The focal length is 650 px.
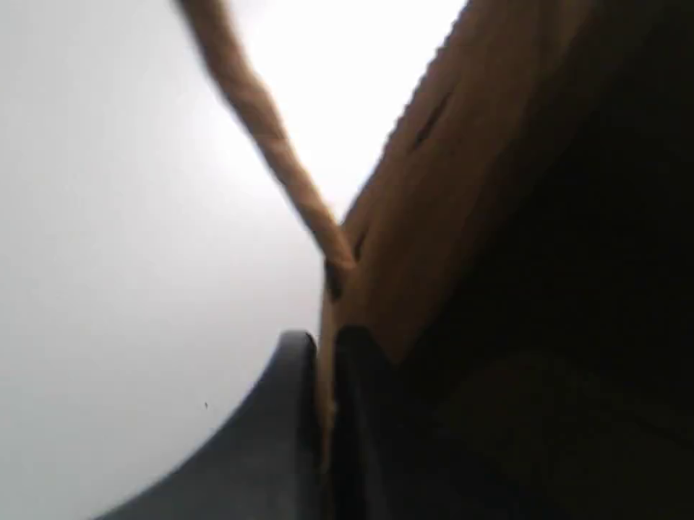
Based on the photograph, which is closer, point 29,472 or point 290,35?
point 29,472

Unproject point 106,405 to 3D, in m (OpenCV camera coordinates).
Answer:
(-0.115, 0.070, 0.314)

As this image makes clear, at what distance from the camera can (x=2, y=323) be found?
0.301 metres

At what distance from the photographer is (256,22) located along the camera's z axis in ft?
1.432

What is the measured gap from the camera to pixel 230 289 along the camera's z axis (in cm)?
36.5

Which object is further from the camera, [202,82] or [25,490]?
[202,82]

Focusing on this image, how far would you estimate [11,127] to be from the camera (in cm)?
33.0

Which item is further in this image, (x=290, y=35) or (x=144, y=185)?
(x=290, y=35)

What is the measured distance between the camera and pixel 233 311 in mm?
362

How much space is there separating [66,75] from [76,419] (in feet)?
0.614

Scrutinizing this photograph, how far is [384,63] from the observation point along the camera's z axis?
48.7 centimetres

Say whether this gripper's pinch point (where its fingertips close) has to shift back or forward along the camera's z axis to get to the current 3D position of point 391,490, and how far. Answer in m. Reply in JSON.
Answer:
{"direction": "back", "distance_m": 0.055}

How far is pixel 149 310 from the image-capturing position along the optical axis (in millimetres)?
338

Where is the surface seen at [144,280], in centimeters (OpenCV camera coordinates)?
(-10.7, 1.1, 34.2)

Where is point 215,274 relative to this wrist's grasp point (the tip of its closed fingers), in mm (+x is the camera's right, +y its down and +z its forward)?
(-70, -14, 240)

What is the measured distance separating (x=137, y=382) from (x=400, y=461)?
0.275m

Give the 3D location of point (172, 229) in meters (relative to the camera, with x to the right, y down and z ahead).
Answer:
(-0.097, -0.017, 0.358)

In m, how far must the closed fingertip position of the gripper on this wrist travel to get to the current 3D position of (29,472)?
0.226

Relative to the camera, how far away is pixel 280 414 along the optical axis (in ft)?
0.283

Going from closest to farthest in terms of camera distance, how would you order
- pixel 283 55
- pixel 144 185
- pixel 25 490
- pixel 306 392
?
pixel 306 392 < pixel 25 490 < pixel 144 185 < pixel 283 55

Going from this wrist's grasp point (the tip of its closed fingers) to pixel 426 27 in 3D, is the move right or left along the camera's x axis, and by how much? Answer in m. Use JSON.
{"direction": "right", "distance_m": 0.069}

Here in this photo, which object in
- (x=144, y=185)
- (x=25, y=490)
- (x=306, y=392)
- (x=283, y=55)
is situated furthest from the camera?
(x=283, y=55)

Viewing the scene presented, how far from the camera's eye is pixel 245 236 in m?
0.381

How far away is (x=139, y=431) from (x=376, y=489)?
0.276 meters

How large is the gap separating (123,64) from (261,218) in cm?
12.2

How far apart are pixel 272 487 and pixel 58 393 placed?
272 mm
